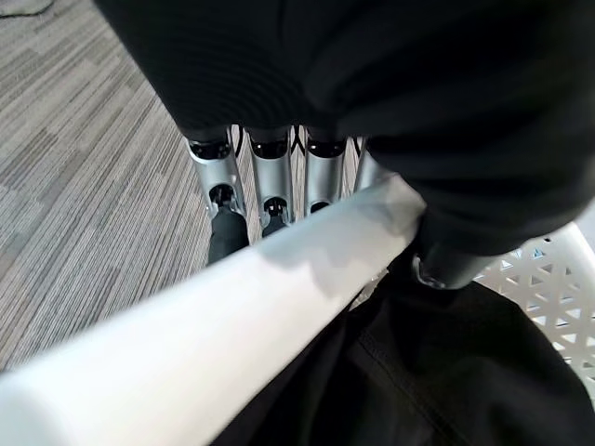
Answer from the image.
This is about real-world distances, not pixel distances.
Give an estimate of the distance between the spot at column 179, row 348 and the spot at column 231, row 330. ~0.5in.
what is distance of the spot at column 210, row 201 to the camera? ~4.9in.
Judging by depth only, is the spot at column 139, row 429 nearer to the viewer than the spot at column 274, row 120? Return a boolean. True
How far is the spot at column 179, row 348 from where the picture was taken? ~2.5in.
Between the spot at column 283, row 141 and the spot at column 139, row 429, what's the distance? ~4.3in.
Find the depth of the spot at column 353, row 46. ~1.9in.
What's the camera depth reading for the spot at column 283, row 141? ~5.0in.
